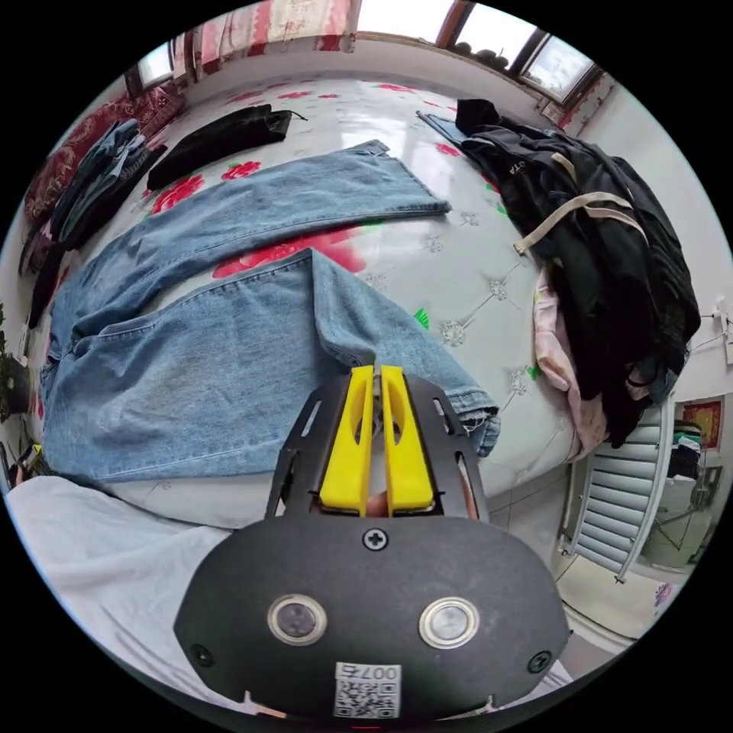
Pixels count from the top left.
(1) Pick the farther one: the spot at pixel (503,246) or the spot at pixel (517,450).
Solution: spot at pixel (503,246)
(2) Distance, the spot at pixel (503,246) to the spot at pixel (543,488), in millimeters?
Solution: 1614
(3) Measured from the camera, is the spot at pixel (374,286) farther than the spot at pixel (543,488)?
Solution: no
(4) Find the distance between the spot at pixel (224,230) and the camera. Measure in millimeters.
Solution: 232
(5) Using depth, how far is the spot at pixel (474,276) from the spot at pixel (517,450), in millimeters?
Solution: 247
